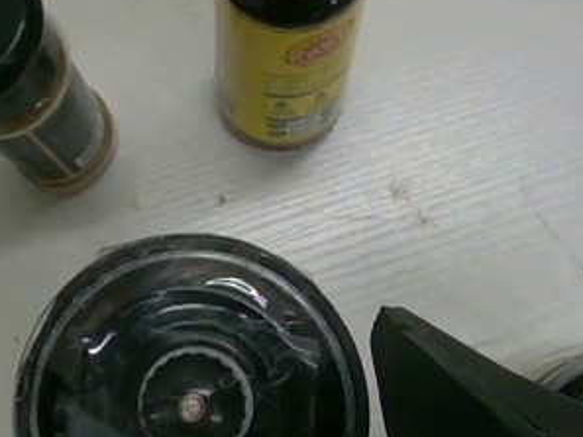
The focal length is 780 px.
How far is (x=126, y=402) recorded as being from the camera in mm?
130

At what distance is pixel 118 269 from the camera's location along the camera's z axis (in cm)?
13.5

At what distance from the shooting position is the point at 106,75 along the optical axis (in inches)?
10.95

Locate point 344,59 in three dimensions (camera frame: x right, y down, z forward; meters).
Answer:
(0.014, -0.043, 0.215)

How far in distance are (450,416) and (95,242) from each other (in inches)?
7.19

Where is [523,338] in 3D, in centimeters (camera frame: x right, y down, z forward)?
(7.6, 4.0, 26.9)

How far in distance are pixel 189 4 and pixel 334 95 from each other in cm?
8.0

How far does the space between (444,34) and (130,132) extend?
118mm

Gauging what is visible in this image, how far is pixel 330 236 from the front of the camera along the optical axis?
0.272m

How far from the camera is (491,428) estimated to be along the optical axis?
0.096 m

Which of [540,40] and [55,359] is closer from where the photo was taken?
[55,359]

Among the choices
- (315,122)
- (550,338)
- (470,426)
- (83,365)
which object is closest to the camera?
(470,426)

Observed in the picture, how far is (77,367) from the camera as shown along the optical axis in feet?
0.428

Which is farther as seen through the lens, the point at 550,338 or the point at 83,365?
the point at 550,338

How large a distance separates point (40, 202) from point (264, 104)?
95 mm

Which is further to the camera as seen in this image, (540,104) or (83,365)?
(540,104)

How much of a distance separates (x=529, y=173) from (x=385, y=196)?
0.050 m

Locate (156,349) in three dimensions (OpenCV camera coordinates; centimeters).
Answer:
(-2.3, 2.3, 13.2)

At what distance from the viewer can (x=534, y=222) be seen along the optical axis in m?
0.276

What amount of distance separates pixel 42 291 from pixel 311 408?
15.9 centimetres

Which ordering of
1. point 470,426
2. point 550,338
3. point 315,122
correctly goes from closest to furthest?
point 470,426 < point 315,122 < point 550,338

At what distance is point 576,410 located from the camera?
0.322 feet

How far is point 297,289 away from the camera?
139 millimetres
